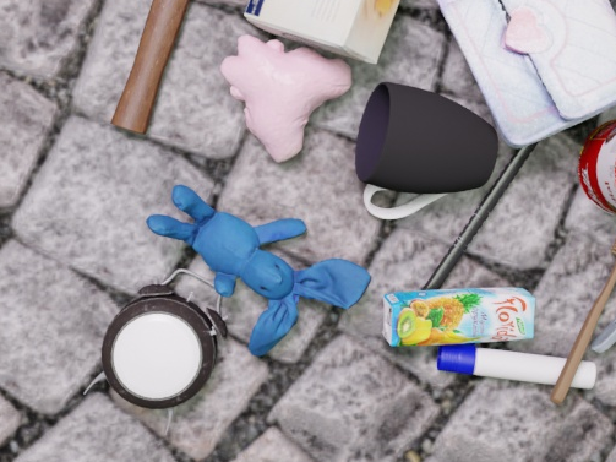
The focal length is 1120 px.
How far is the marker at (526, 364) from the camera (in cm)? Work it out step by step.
Edge pixels: (437, 355), (597, 378)
True size parallel to the image plane ≈ 13.6 cm
Size in pixels = sqrt((597 - 437)^2 + (378 - 355)^2) = 162 px
Distance from the camera = focal length * true size / size in pixels = 1120 * 13.6 / 162 = 94.0 cm
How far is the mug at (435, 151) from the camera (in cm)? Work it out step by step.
Edge pixels: (354, 150), (498, 150)
True size parallel to the image plane ≈ 11.7 cm
Size in pixels = 498 - 354 = 144 px
Distance from the camera = focal length * true size / size in pixels = 1120 * 11.7 / 144 = 91.0 cm
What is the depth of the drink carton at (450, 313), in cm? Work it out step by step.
Edge pixels: (386, 319), (534, 314)
True size parallel to the image plane ≈ 12.3 cm
Size in pixels = sqrt((534 - 386)^2 + (319 - 314)^2) = 148 px
Distance from the camera = focal length * true size / size in pixels = 1120 * 12.3 / 148 = 93.1 cm
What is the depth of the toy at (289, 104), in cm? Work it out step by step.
Edge pixels: (344, 61), (269, 155)
True size parallel to the image plane ≈ 9.7 cm
Size in pixels = sqrt((344 - 269)^2 + (155 - 61)^2) = 120 px
Distance from the camera = focal length * true size / size in pixels = 1120 * 9.7 / 120 = 90.5 cm
